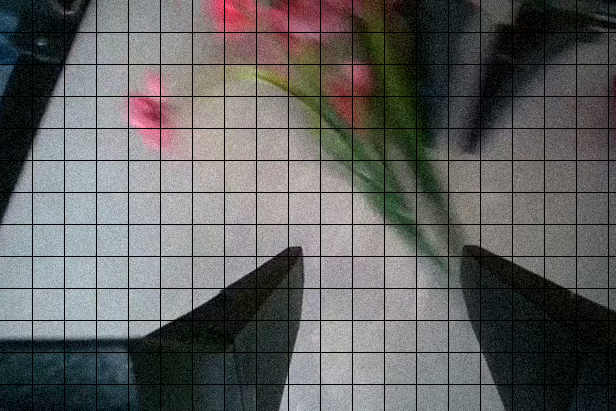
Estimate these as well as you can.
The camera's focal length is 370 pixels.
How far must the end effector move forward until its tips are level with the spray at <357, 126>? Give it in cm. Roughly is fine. around 11 centimetres
